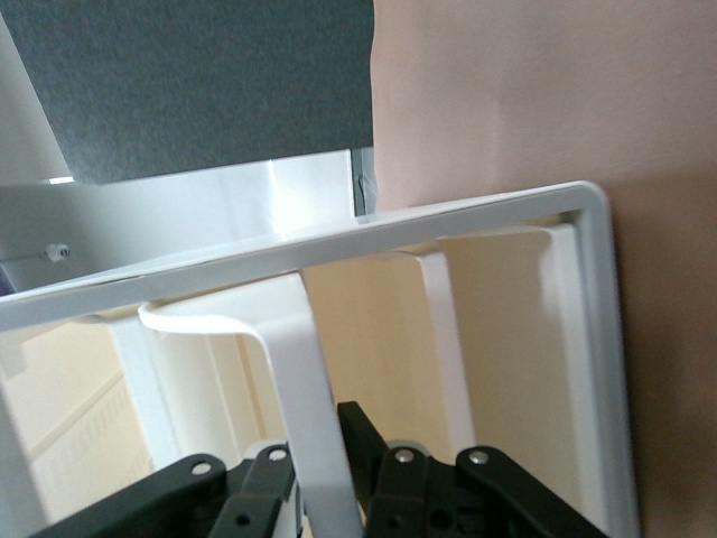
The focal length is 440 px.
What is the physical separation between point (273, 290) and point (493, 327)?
0.568 ft

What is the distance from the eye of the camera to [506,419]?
0.970ft

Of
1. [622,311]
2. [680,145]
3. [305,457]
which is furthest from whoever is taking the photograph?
[622,311]

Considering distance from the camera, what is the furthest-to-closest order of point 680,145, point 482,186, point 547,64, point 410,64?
point 410,64 > point 482,186 > point 547,64 > point 680,145

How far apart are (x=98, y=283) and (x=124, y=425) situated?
134 millimetres

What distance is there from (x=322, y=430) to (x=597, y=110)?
198 mm

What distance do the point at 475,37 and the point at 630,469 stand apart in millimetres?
289

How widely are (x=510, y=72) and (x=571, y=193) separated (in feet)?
0.385

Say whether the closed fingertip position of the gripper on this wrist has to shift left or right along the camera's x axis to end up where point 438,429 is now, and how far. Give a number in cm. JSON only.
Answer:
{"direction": "right", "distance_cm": 5.1}

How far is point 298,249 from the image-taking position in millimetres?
178

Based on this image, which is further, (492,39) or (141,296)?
(492,39)

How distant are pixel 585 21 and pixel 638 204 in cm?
9.2

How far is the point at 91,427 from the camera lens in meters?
0.235

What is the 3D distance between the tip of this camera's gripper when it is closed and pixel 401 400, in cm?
10.1

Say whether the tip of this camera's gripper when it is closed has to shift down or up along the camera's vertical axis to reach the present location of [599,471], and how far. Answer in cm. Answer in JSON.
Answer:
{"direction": "down", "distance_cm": 4.1}

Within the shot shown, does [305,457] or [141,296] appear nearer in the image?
[305,457]

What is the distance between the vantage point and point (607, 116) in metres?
0.204

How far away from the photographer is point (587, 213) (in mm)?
202

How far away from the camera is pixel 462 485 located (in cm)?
10.5

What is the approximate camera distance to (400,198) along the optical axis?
1.813 feet

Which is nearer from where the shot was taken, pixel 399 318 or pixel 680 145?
pixel 680 145

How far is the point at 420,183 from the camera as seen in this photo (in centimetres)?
46.8

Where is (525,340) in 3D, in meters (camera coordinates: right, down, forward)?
(0.100, 0.040, 0.264)

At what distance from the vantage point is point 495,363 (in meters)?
0.289

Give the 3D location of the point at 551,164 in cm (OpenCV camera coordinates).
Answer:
(11.0, -6.3, 25.0)

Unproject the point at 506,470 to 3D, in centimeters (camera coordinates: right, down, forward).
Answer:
(3.5, 4.8, 10.6)

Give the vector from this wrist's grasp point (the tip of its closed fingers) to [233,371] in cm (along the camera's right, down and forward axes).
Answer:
(-5.3, -1.4, 4.9)
